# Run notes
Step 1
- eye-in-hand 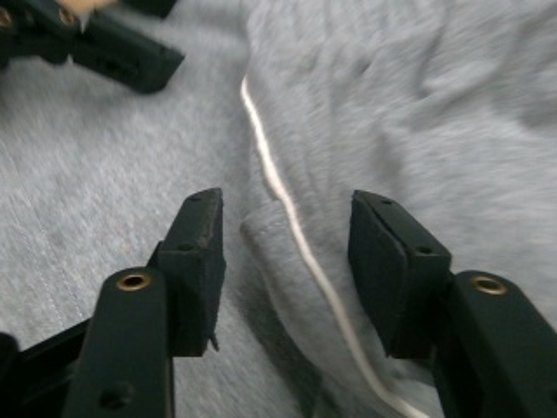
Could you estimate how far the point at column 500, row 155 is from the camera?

About 0.150 m.

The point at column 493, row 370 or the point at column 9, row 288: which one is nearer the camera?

The point at column 493, row 370.

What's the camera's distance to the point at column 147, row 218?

About 0.139 m.

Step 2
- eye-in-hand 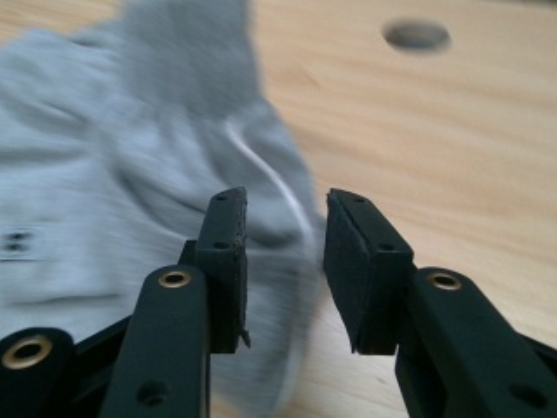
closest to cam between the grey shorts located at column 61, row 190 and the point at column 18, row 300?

The point at column 18, row 300.

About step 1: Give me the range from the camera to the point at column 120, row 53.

About 0.146 m.

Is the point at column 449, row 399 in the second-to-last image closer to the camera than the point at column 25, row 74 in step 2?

Yep.

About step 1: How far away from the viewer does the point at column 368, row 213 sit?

About 0.091 m.

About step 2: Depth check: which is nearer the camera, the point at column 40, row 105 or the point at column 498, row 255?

The point at column 498, row 255.

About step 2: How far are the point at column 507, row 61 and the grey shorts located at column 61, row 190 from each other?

About 0.307 m.

